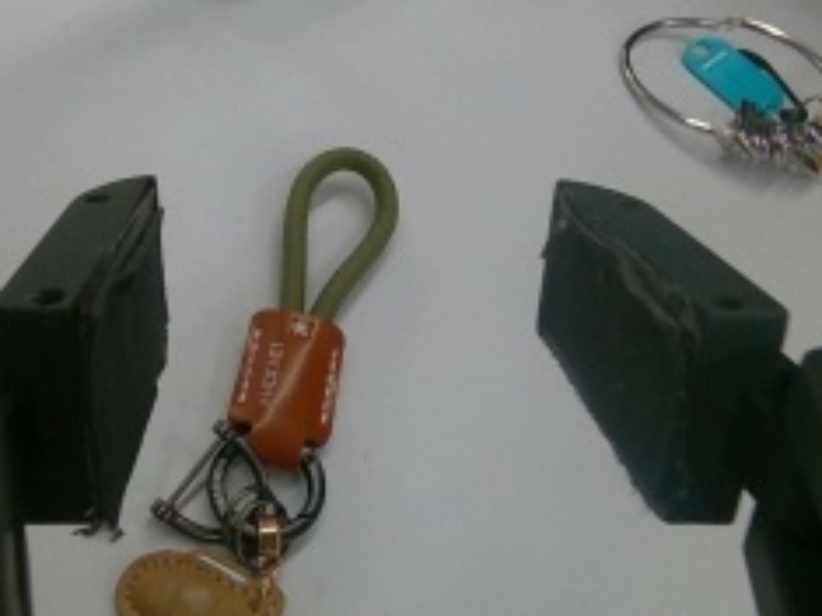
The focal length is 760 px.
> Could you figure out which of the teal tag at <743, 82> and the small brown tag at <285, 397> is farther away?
The teal tag is more distant.
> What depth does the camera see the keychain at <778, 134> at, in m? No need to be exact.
0.31 metres or so.
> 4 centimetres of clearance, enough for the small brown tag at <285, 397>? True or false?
true
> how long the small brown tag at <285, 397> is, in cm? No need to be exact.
Approximately 4 centimetres.
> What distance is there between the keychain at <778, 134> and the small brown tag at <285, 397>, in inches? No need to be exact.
I'd say 10 inches.
